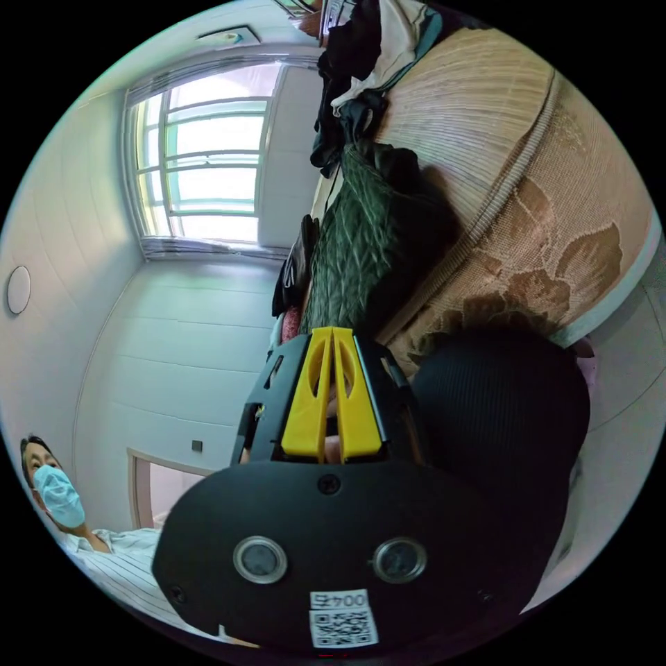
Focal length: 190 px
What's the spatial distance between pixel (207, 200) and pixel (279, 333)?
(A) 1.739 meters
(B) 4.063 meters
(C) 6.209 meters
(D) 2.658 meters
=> D
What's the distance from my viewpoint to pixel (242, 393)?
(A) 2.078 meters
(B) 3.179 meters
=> A
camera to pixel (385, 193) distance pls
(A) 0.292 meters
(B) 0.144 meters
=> B
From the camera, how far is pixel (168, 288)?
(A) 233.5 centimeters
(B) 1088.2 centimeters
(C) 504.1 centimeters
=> A
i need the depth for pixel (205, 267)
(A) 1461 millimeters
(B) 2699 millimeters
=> B
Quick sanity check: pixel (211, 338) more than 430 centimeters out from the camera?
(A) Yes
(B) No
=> B
